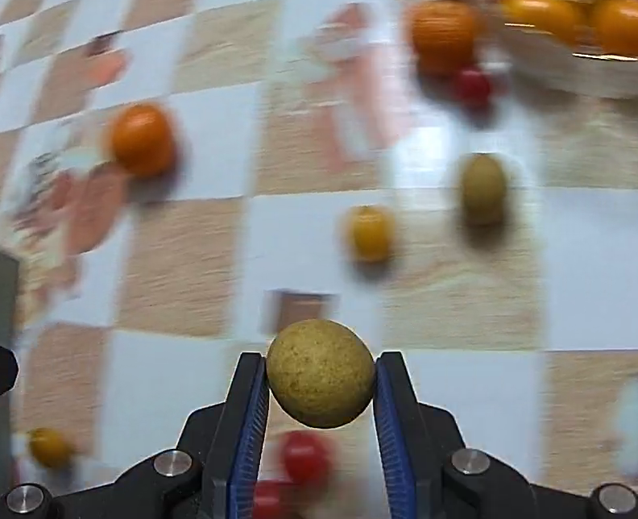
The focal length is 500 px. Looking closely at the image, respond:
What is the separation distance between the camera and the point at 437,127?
208 millimetres

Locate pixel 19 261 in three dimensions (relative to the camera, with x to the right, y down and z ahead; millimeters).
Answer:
(-177, 2, 255)

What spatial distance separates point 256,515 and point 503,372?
0.339 feet

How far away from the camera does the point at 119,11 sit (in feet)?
1.020

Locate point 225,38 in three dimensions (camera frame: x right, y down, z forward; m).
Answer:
(-0.055, -0.128, 0.265)

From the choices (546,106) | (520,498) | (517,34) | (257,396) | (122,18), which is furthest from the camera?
(122,18)

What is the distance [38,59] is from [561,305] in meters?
0.395

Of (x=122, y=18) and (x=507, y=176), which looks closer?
(x=507, y=176)

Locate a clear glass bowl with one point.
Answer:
(596, 72)

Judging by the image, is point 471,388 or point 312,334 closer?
point 312,334

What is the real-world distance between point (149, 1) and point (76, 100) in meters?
0.089

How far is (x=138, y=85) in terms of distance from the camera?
0.274 metres

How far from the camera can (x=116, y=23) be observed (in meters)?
0.307

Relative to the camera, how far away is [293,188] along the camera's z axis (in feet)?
0.718

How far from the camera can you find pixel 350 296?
0.644ft

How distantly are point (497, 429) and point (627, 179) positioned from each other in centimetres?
11.5

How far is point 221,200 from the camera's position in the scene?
9.00 inches

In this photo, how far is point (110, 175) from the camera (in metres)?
0.257
